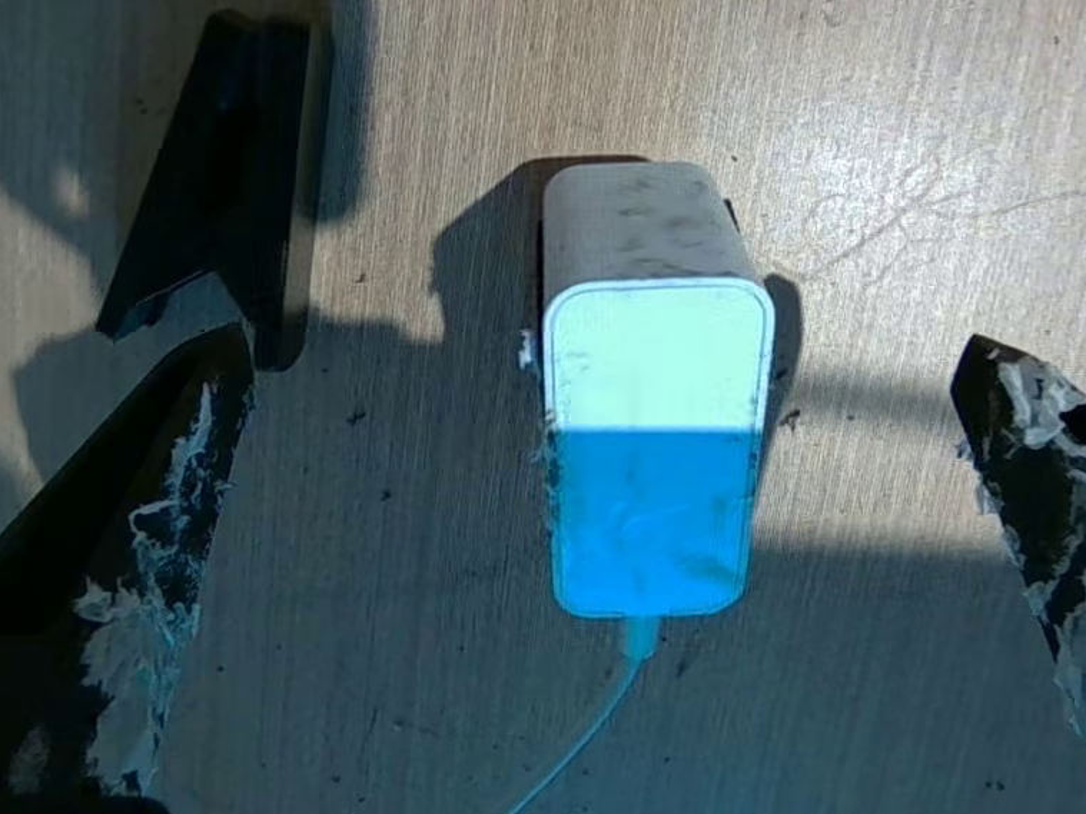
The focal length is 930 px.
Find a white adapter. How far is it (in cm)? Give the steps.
Pixel: (656, 298)
Edge pixels: (544, 390), (766, 390)
Span in the image = 766 − 544 = 222 px
True span ≈ 2.7 cm
Depth = focal length × true span ÷ span in the image = 930 × 2.7 ÷ 222 = 11.3 cm
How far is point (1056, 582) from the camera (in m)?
0.098
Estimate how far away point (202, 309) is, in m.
0.172
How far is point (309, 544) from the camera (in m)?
0.188
